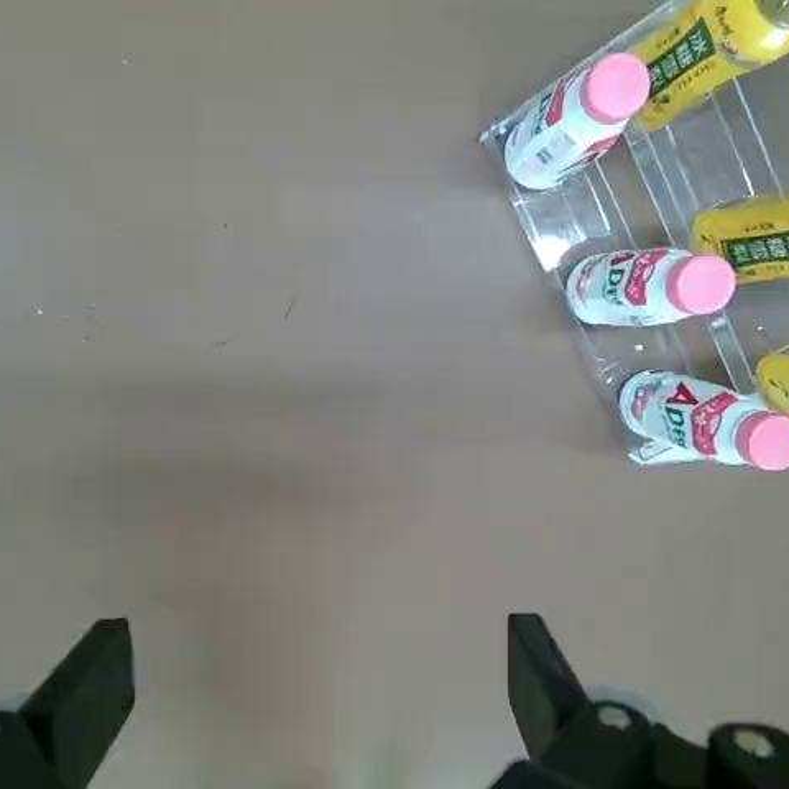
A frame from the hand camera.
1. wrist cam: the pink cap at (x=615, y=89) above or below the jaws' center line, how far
22.0 cm up
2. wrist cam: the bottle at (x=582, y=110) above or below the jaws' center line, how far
21.2 cm up
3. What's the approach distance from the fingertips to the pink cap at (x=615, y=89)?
About 27.3 cm
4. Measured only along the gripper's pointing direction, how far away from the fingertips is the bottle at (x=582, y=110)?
About 28.9 cm
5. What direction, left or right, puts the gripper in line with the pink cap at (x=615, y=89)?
Right
